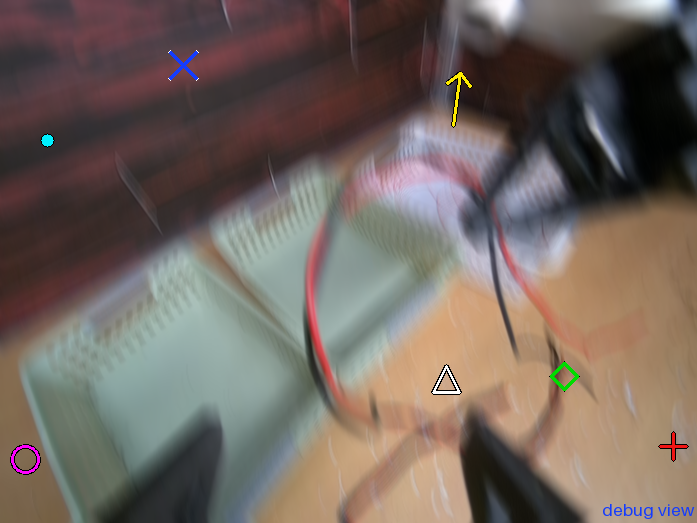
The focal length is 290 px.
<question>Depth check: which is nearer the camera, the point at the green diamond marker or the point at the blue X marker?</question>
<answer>point at the green diamond marker</answer>
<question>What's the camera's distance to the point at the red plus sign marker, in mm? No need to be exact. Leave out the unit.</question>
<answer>290</answer>
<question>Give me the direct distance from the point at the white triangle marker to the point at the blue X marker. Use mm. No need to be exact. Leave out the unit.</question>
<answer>528</answer>
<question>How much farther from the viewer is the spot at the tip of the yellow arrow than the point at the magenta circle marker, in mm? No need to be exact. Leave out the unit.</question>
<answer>416</answer>
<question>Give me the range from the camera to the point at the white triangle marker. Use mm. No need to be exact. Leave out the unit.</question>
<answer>345</answer>
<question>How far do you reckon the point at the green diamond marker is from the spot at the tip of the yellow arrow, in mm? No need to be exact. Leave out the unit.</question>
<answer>688</answer>
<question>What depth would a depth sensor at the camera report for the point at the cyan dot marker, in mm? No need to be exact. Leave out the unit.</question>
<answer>363</answer>
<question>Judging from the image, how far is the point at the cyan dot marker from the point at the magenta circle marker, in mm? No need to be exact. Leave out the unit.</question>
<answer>360</answer>
